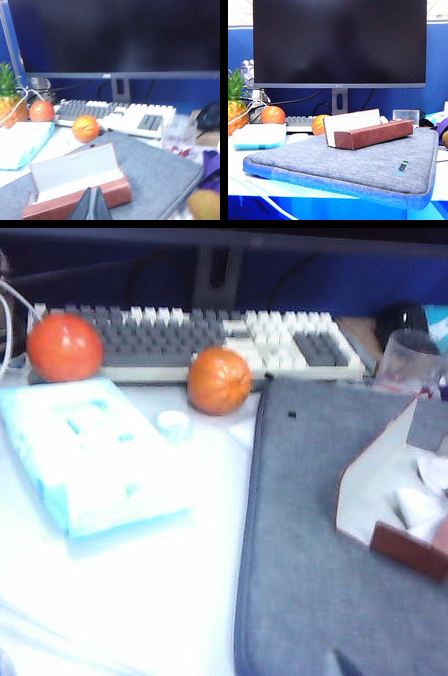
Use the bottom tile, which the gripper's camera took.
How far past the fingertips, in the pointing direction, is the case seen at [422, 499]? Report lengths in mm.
294 mm.
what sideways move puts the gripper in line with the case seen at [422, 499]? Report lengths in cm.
Right: 19.5 cm.
